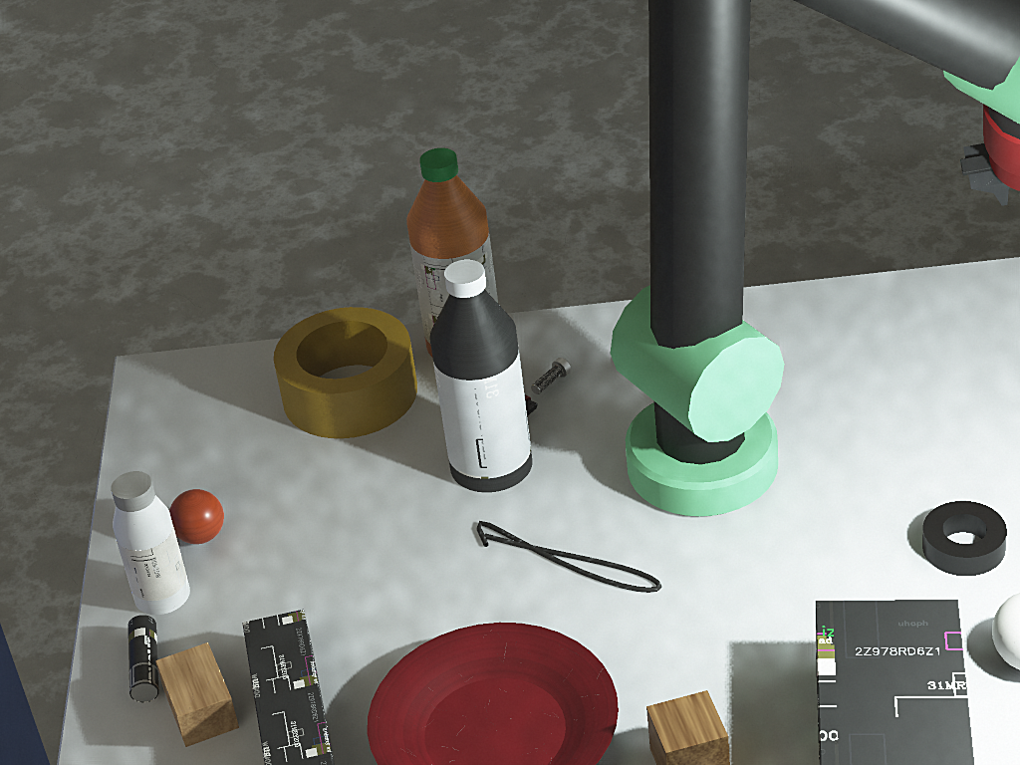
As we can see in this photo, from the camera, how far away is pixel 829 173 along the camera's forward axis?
3.35 metres

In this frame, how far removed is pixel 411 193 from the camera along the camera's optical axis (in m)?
3.42

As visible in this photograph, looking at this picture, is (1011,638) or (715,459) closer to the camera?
(1011,638)

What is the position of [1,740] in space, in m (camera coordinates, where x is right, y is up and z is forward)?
(-0.483, -0.340, 2.086)

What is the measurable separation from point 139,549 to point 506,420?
0.29 metres

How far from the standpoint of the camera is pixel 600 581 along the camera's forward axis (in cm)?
163.8

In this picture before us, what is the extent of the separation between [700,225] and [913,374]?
0.33m

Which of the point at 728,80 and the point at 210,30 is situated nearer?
the point at 728,80

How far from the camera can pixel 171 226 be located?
341.3 centimetres

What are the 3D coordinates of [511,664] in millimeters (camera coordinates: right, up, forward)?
(1, -202, 1573)

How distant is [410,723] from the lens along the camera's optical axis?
60.58 inches

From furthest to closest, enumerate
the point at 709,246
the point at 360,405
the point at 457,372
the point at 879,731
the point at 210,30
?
the point at 210,30 → the point at 360,405 → the point at 457,372 → the point at 709,246 → the point at 879,731

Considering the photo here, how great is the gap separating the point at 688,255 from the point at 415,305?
65.23 inches

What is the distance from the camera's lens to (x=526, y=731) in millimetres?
1528

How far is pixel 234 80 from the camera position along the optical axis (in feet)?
12.25

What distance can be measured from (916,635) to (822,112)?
6.887 ft

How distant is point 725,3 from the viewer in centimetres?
144.1
